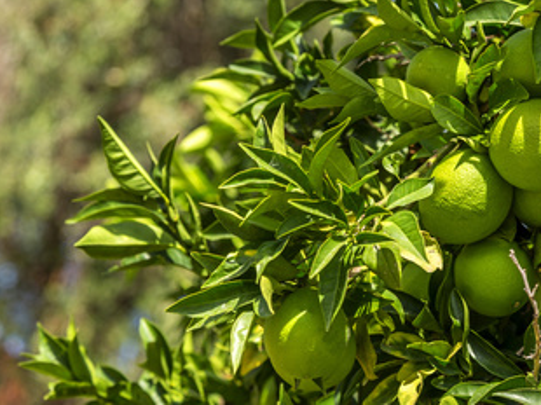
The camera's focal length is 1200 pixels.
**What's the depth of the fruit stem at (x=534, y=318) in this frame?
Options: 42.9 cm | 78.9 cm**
78.9 cm

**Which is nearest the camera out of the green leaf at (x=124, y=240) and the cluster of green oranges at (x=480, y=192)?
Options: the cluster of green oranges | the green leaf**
the cluster of green oranges

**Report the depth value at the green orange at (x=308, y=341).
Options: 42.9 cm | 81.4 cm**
81.4 cm

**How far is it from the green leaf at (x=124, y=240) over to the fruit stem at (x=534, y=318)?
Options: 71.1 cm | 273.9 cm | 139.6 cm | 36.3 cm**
36.3 cm

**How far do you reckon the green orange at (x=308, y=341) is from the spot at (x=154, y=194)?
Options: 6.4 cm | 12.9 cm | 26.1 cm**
26.1 cm

